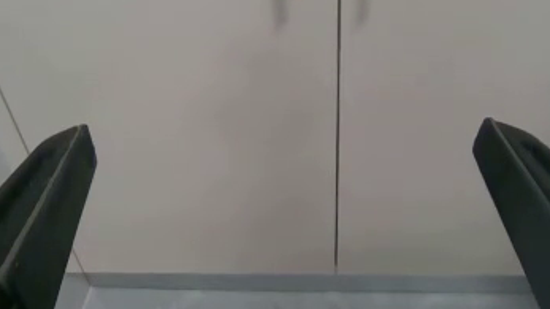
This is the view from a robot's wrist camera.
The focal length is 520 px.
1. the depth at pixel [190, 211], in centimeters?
approximately 73.7 cm
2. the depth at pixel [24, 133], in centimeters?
approximately 64.7 cm
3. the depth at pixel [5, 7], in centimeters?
approximately 53.9 cm
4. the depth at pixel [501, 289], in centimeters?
approximately 89.9 cm
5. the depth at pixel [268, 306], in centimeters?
approximately 91.5 cm
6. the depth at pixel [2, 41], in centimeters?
approximately 56.4 cm
